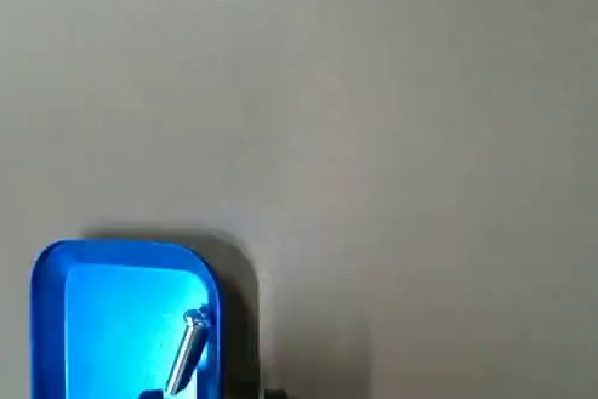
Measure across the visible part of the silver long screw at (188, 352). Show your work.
Real size ≈ 3.2 cm
Endpoints: (177, 395), (200, 309)
Size in the image = √((200 - 177)² + (395 - 309)²) = 89 px
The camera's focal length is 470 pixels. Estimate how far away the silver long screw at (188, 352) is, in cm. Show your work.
Distance = focal length · real size / size in the image = 470 · 3.2 / 89 = 16.9 cm
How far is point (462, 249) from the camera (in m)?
0.13
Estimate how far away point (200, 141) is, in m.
0.17
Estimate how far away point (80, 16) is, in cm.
19.3
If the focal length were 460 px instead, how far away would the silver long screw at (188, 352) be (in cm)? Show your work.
Distance = focal length · real size / size in the image = 460 · 3.2 / 89 = 16.5 cm
